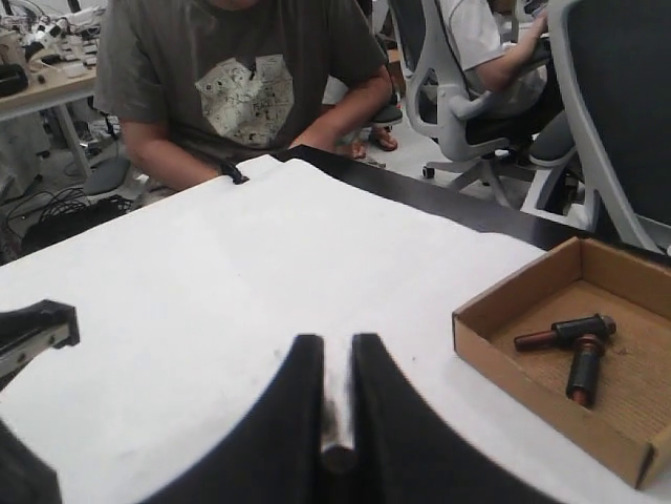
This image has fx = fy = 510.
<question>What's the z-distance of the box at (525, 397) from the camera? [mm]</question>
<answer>356 millimetres.</answer>
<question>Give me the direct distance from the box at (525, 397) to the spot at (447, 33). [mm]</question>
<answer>1469 millimetres.</answer>
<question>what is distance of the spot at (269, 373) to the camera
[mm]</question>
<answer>423 millimetres.</answer>
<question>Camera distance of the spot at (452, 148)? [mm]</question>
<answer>1886 millimetres.</answer>
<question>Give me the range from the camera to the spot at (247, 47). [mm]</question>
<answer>951 millimetres.</answer>
